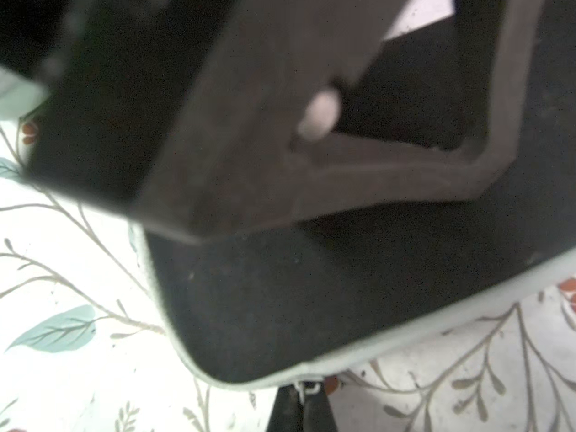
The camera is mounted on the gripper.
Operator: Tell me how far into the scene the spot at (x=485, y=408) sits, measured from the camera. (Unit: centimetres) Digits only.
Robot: 9.1
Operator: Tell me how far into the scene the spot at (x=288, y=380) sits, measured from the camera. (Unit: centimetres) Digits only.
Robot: 8.3
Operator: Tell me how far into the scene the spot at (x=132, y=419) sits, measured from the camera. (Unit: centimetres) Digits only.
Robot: 10.4
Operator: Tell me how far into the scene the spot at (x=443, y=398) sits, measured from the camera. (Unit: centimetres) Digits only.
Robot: 9.3
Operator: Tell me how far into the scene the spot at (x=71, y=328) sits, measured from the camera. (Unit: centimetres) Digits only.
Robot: 11.7
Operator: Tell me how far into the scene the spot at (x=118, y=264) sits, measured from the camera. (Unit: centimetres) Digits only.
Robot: 12.4
